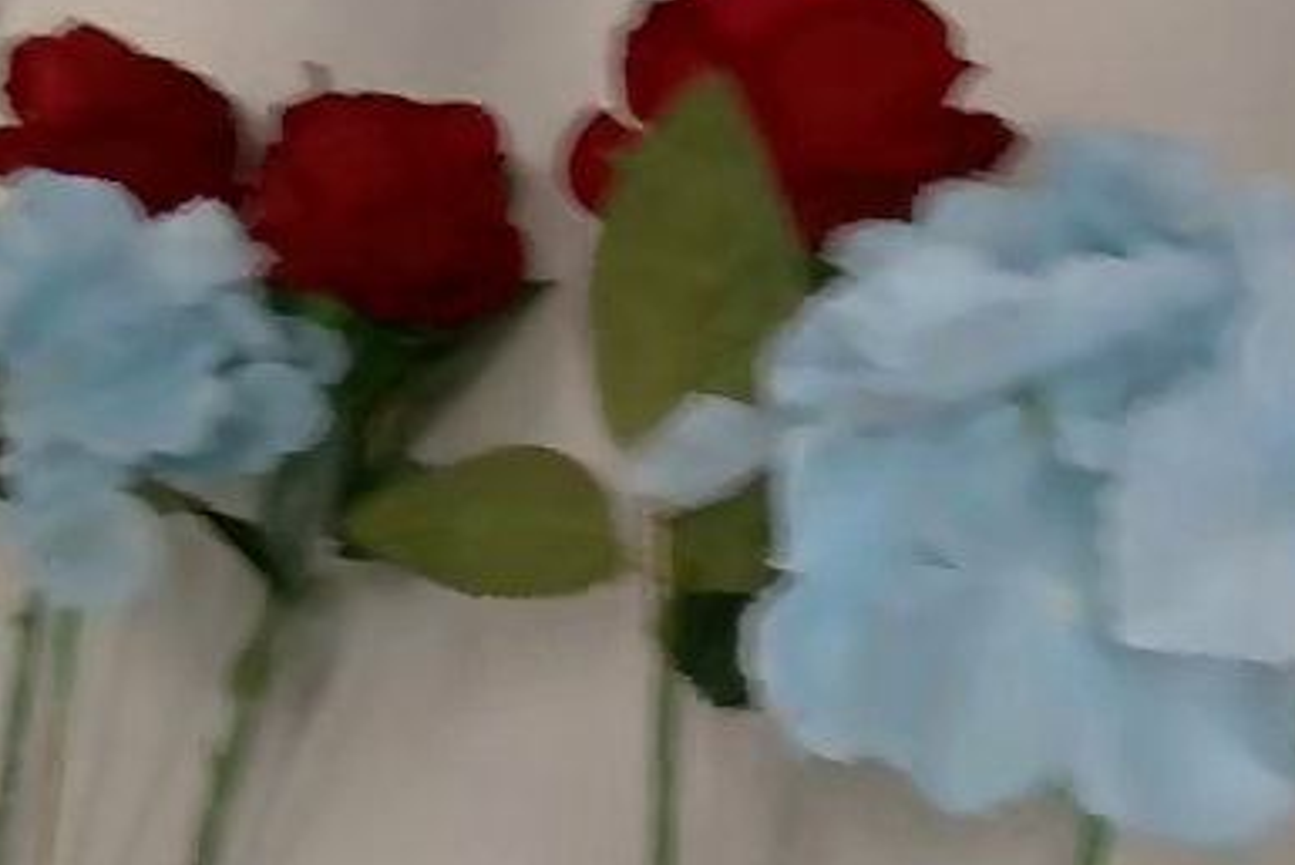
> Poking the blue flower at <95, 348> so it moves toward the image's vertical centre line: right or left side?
left
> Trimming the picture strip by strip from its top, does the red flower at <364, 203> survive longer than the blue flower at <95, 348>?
no
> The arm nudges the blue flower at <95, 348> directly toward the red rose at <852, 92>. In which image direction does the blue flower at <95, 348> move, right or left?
right
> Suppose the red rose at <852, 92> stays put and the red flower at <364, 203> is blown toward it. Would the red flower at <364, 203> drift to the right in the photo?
yes
